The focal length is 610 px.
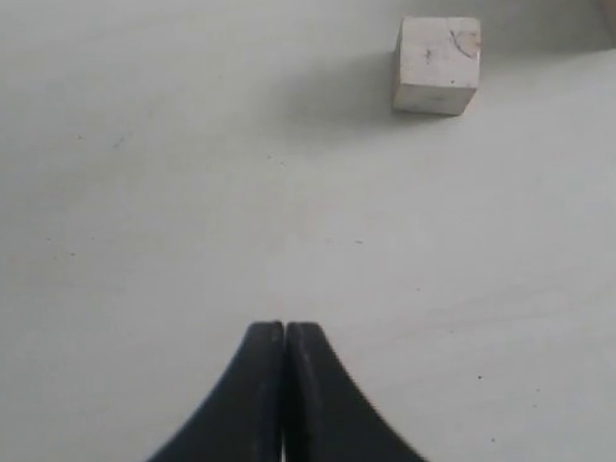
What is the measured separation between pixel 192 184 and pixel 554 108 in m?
0.21

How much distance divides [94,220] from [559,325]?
25.8 cm

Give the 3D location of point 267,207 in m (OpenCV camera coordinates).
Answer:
(-0.023, -0.013, 0.345)

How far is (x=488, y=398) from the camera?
322 mm

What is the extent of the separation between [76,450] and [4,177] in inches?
6.25

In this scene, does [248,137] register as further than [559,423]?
Yes

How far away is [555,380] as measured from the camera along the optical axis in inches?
12.70

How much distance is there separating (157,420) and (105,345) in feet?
0.16

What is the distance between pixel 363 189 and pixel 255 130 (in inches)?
2.83

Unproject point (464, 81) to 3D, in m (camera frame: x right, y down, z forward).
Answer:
(0.080, -0.076, 0.315)

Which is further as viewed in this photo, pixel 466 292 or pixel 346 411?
pixel 466 292

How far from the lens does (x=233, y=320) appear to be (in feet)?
1.09

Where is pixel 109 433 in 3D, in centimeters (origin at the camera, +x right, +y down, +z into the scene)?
(-10.4, 10.6, 32.5)

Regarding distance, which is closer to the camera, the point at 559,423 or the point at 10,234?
the point at 559,423

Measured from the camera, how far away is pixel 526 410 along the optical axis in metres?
0.32

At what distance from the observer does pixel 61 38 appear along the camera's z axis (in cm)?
37.1

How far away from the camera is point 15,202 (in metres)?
0.35

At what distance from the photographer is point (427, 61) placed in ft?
1.04

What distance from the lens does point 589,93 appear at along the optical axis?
352 millimetres

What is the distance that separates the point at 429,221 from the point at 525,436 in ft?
0.38

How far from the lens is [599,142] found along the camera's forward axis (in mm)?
346

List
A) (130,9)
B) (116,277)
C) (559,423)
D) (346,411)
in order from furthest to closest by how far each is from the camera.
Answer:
(130,9) > (116,277) > (559,423) > (346,411)

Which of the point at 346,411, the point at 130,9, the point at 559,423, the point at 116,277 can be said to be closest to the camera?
the point at 346,411
